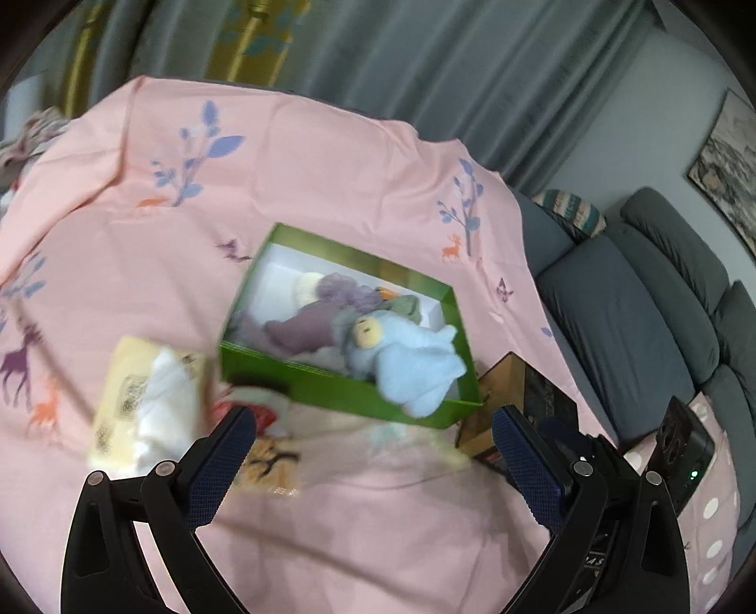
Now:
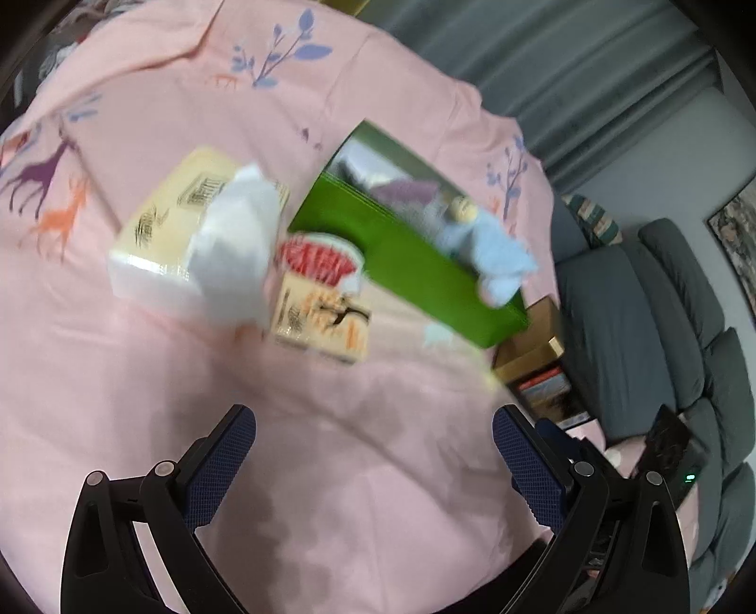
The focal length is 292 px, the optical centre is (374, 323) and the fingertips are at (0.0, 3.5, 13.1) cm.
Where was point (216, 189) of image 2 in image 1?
[141, 391]
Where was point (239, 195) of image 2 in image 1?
[157, 397]
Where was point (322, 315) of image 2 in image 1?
[254, 467]
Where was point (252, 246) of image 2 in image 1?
[177, 438]
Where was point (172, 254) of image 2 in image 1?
[126, 460]
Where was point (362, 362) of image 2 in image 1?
[303, 490]
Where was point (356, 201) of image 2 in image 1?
[257, 359]
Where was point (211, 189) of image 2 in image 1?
[137, 391]
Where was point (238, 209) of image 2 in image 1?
[159, 410]
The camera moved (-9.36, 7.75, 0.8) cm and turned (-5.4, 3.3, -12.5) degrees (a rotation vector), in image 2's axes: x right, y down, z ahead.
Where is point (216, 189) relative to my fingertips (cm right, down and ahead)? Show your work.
In image 1: (141, 391)
Lens distortion: too large to triangulate
Depth ~ 14.3 cm
Right of the camera ~ -9.5 cm
Down from the camera ~ -8.0 cm
From the fingertips = (right, down, depth) - fingertips = (-9.5, -8.0, 14.3) - (0.0, 3.5, 13.1) = (-9.5, -11.5, 1.2) cm
Would closing now pinch that exact spot? no
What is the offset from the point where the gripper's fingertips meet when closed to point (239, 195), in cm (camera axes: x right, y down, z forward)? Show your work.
In image 1: (157, 397)
Lens distortion: too large to triangulate
Depth ~ 14.9 cm
Right of the camera ~ -8.1 cm
Down from the camera ~ -7.6 cm
From the fingertips = (right, down, depth) - fingertips = (-8.1, -7.6, 14.9) - (0.0, 3.5, 13.1) = (-8.1, -11.1, 1.8) cm
Would closing now pinch that exact spot? no
